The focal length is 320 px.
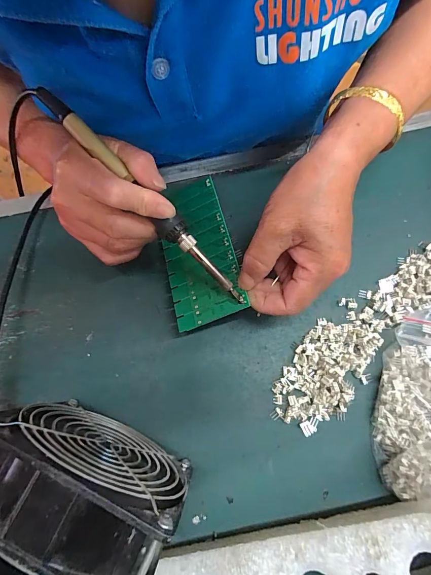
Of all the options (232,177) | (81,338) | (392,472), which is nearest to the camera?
(392,472)

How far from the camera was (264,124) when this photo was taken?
27.2 cm

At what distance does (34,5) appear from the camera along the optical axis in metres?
0.173

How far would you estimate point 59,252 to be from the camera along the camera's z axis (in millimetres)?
309

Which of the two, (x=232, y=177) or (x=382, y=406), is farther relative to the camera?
(x=232, y=177)

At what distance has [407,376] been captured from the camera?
10.58 inches

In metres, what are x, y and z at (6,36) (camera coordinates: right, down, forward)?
(-0.138, -0.166, 0.213)

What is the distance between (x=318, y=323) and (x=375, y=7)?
22.3 cm

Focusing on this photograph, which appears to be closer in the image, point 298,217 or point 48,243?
point 298,217

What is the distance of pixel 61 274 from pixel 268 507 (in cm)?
27.0

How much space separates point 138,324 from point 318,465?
0.192 m

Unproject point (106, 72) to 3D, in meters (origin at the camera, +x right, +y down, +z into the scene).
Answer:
(-0.076, -0.150, 0.224)

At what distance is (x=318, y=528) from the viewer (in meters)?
0.213

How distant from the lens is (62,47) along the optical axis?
21.4 centimetres

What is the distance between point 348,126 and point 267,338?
17.4 centimetres

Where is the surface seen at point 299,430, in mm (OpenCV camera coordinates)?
(70, 119, 266)

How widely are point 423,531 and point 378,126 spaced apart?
0.849 ft

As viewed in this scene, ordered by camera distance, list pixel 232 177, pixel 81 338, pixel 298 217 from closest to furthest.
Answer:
pixel 298 217 < pixel 81 338 < pixel 232 177

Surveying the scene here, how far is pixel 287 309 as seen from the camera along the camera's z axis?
0.232m

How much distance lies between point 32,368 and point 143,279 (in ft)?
0.401

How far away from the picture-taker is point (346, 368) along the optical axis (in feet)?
0.897

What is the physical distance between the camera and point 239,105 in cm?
24.9
